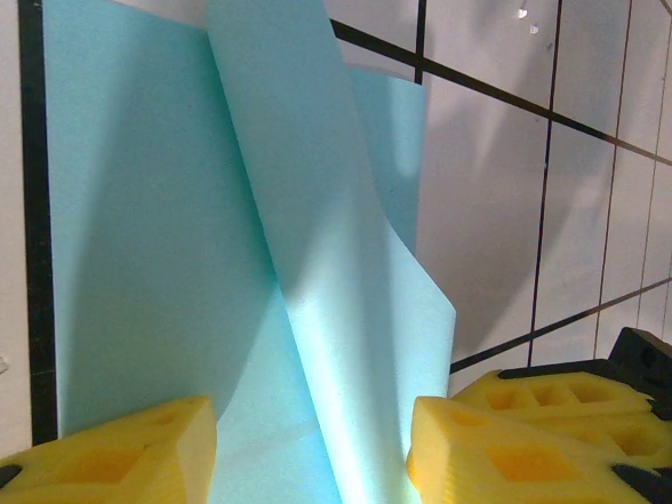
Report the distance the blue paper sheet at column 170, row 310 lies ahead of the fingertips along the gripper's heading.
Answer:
0.006 meters.
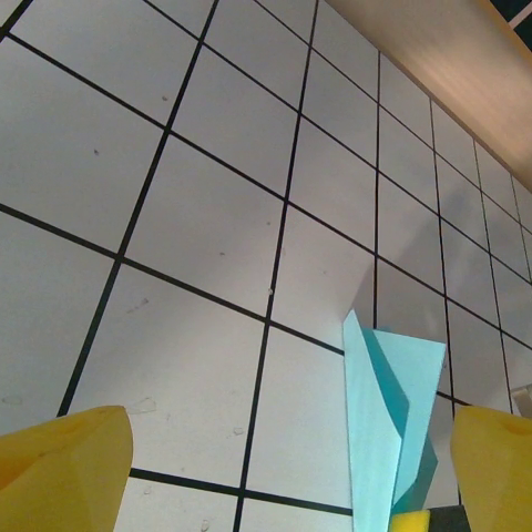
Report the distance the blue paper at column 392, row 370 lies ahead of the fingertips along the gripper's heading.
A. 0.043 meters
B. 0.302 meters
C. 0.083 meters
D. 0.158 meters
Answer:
D.
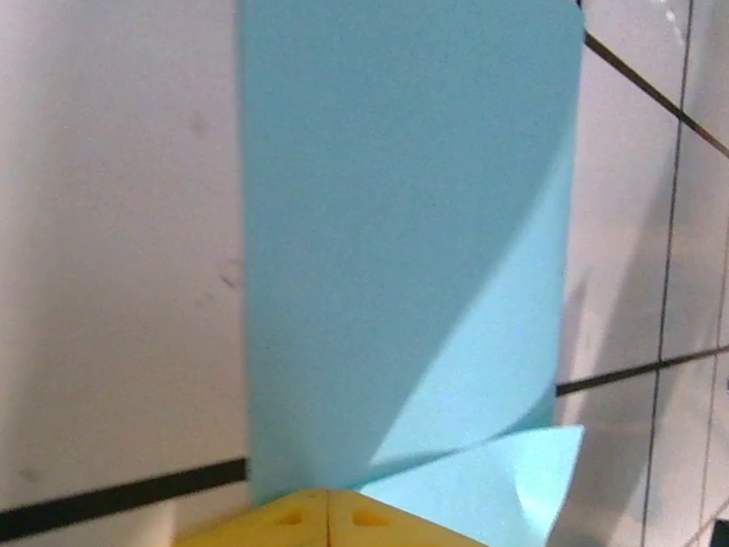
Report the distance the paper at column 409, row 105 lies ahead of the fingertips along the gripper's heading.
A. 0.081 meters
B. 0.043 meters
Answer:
B.
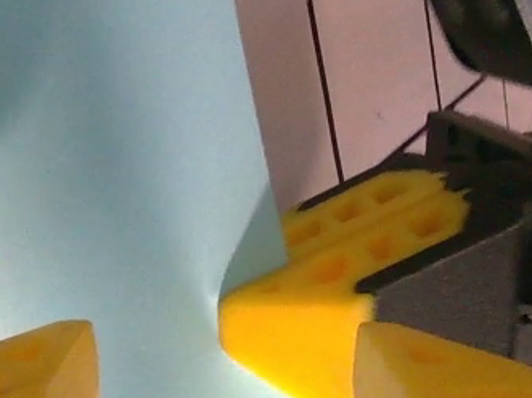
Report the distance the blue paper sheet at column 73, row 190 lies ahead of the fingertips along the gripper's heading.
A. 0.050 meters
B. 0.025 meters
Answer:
A.
